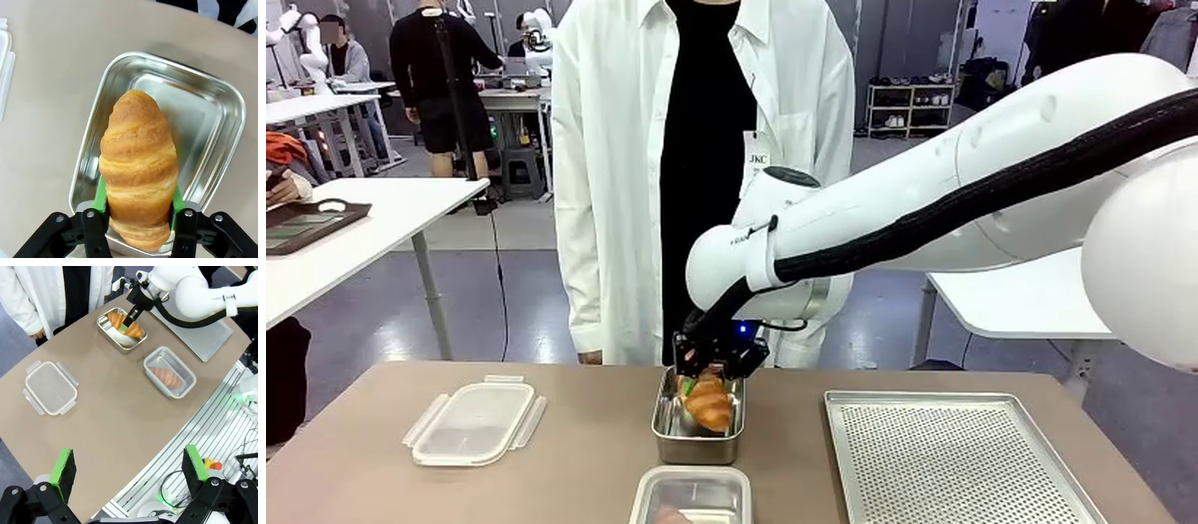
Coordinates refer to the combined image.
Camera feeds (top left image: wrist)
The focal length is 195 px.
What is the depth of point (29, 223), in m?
0.30
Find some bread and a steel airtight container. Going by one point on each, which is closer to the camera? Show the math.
Bread: pixel (137, 161), depth ≈ 10.8 cm
Steel airtight container: pixel (219, 129), depth ≈ 19.4 cm
Depths: 10.8 < 19.4
Closer to the camera: bread
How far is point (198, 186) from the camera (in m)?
0.21
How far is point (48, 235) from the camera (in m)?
0.08
